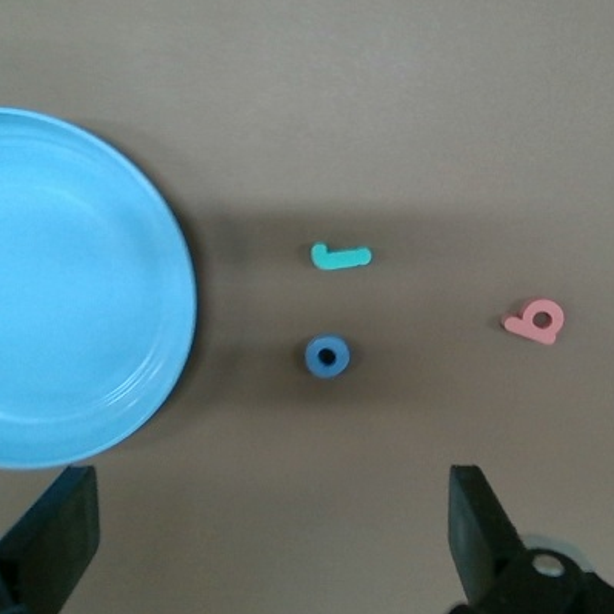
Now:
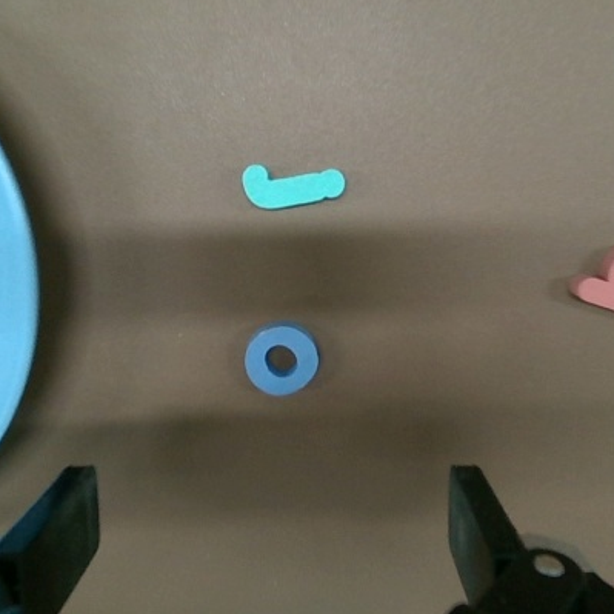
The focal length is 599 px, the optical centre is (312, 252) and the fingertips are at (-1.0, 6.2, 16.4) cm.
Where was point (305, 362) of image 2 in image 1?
[341, 359]
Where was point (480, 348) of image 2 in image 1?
[445, 355]
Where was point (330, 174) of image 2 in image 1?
[362, 250]
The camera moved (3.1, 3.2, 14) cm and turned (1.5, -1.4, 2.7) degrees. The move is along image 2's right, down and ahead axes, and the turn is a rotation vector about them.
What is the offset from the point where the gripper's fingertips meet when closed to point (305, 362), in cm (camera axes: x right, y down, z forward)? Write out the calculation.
Same point in image 1: (341, 359)
Lens distortion: small
With the camera's turn undone = (341, 359) rotated by (-1.5, 1.4, -2.7) degrees = (361, 374)
Parallax in x = 361 - 305 = 56 px
Pixels from centre = 361 - 312 = 49 px
Depth = (focal length · move right - pixels from centre · move ahead) / parallax = (599 · 3.1 - 49 · 14) / 56 = (1856.9 - 686) / 56 = 1170.9 / 56 = 20.9 cm
Right of the camera = (x - centre x) · depth / focal length = (305 - 312) · 20.9 / 599 = -0.2 cm
Down from the camera = (y - centre y) · depth / focal length = (362 - 252) · 20.9 / 599 = 3.8 cm
Offset = (right, down, depth) - fingertips = (-0.2, 3.8, 20.9) - (-1.0, 6.2, 16.4) = (0.8, -2.4, 4.5) cm
Between the fingers? no
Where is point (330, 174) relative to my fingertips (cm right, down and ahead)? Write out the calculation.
Same point in image 1: (362, 250)
Lens distortion: small
With the camera's turn undone = (362, 250) rotated by (-1.5, 1.4, -2.7) degrees = (377, 263)
Parallax in y = 263 - 174 = 89 px
Pixels from centre = 263 - 252 = 11 px
Depth = (focal length · move down - pixels from centre · move ahead) / parallax = (599 · 3.2 - 11 · 14) / 89 = (1916.8 - 154) / 89 = 1762.8 / 89 = 19.8 cm
Right of the camera = (x - centre x) · depth / focal length = (330 - 312) · 19.8 / 599 = 0.6 cm
Down from the camera = (y - centre y) · depth / focal length = (174 - 252) · 19.8 / 599 = -2.6 cm
Offset = (right, down, depth) - fingertips = (0.6, -2.6, 19.8) - (-1.0, 6.2, 16.4) = (1.6, -8.8, 3.4) cm
Between the fingers? no
